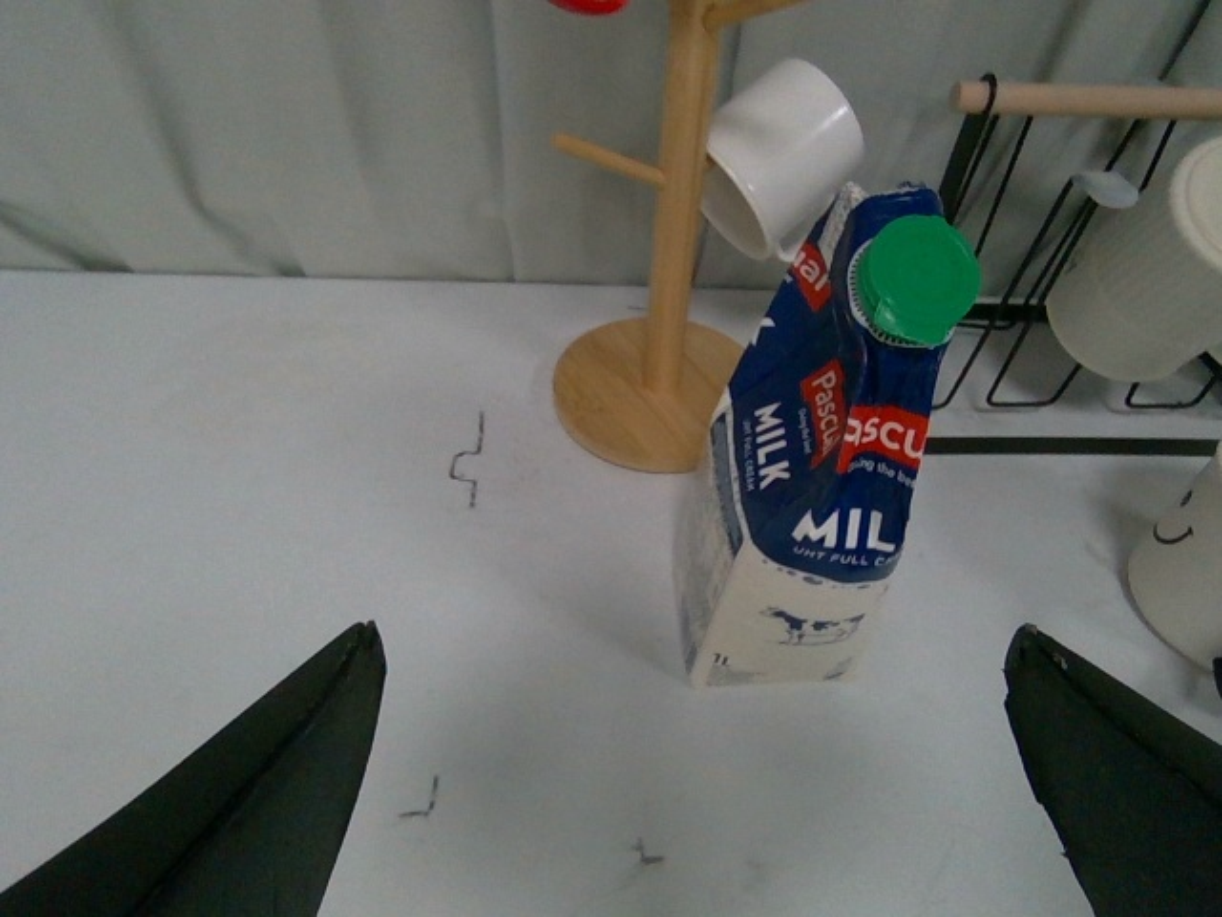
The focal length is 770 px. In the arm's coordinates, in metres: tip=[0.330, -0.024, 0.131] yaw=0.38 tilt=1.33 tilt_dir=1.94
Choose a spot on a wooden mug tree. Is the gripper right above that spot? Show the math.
Wooden mug tree: at (638, 383)
Spot straight below the gripper: below the picture
Error right in the picture ≈ 0.015 m
Error up in the picture ≈ 0.292 m
Picture right, in the arm's axes = (cos(yaw), sin(yaw)) = (cos(0.38), sin(0.38)) = (0.929, 0.371)
Picture up, in the arm's axes = (-sin(yaw), cos(yaw)) = (-0.371, 0.929)
Move = error right × picture right + error up × picture up = 0.015 × (0.929, 0.371) + 0.292 × (-0.371, 0.929) = (-0.094, 0.277) m
Goal = tip + move = (0.330, -0.024) + (-0.094, 0.277) = (0.236, 0.253) m
Distance to move = √((-0.094)² + 0.277²) = 0.293 m
Lined up (within 0.02 m)? 0.293 ≥ 0.02, so no
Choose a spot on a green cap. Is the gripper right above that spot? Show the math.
Green cap: at (919, 272)
Spot straight below the gripper: below the picture
Error right in the picture ≈ 0.065 m
Error up in the picture ≈ 0.108 m
Picture right, in the arm's axes = (cos(yaw), sin(yaw)) = (cos(0.38), sin(0.38)) = (0.929, 0.371)
Picture up, in the arm's axes = (-sin(yaw), cos(yaw)) = (-0.371, 0.929)
Move = error right × picture right + error up × picture up = 0.065 × (0.929, 0.371) + 0.108 × (-0.371, 0.929) = (0.020, 0.124) m
Goal = tip + move = (0.330, -0.024) + (0.020, 0.124) = (0.350, 0.100) m
Distance to move = √(0.020² + 0.124²) = 0.126 m
Lined up (within 0.02 m)? 0.126 ≥ 0.02, so no
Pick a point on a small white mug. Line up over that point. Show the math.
Small white mug: at (787, 144)
Spot straight below the gripper: below the picture
Error right in the picture ≈ 0.070 m
Error up in the picture ≈ 0.285 m
Picture right, in the arm's axes = (cos(yaw), sin(yaw)) = (cos(0.38), sin(0.38)) = (0.929, 0.371)
Picture up, in the arm's axes = (-sin(yaw), cos(yaw)) = (-0.371, 0.929)
Move = error right × picture right + error up × picture up = 0.070 × (0.929, 0.371) + 0.285 × (-0.371, 0.929) = (-0.041, 0.291) m
Goal = tip + move = (0.330, -0.024) + (-0.041, 0.291) = (0.289, 0.267) m
Distance to move = √((-0.041)² + 0.291²) = 0.294 m
Lined up before moving (within 0.02 m)? 0.294 ≥ 0.02, so no
